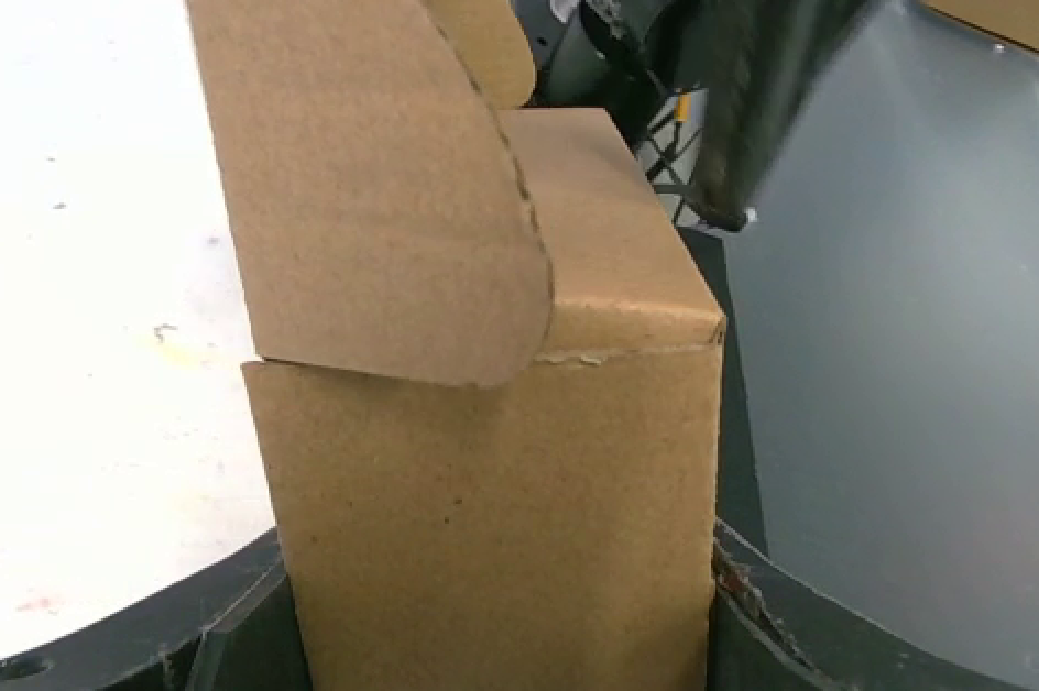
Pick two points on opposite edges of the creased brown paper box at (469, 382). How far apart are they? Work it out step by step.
True span ≈ 5.1 cm
Edge pixels: (254, 417), (721, 343)
Apparent span = sqrt((721 - 254)^2 + (417 - 343)^2) = 473 px
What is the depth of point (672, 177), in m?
0.458
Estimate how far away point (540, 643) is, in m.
0.105
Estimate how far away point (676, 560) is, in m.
0.103
